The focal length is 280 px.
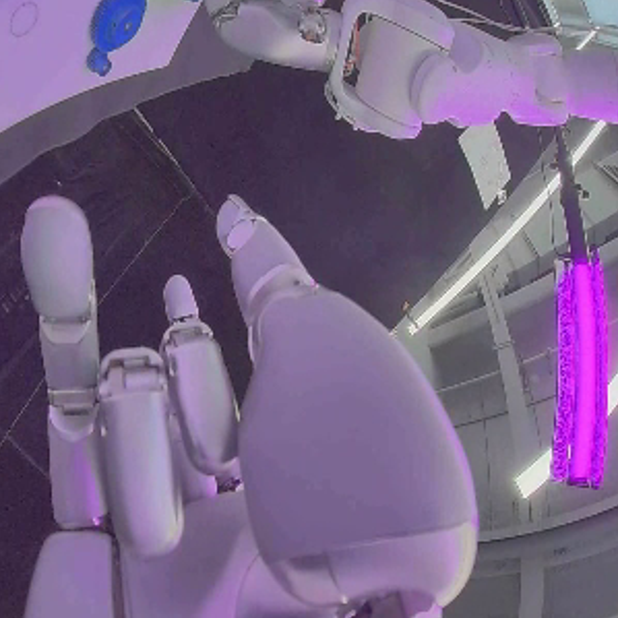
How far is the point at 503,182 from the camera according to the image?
110.4cm

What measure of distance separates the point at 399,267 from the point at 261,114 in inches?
29.15

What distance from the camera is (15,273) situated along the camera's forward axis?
0.434 metres

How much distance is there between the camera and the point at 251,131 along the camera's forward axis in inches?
36.17

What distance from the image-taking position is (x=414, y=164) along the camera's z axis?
103.5cm

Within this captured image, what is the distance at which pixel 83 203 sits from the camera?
0.610m

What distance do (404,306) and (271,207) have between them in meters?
0.679

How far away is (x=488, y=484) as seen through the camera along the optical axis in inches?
90.34

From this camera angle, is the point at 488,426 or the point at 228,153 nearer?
the point at 228,153

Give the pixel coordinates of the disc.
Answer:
(116, 13)

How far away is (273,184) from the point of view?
3.279ft

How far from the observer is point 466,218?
3.725 ft

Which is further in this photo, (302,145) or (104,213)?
(302,145)

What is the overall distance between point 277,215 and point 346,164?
11.97 inches

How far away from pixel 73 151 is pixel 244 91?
59.7 cm

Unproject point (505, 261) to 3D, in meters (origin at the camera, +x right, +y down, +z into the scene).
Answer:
(2.473, -0.484, 3.068)

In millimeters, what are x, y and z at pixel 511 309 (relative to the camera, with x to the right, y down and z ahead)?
(2316, -20, 2771)

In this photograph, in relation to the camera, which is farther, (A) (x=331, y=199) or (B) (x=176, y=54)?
(A) (x=331, y=199)
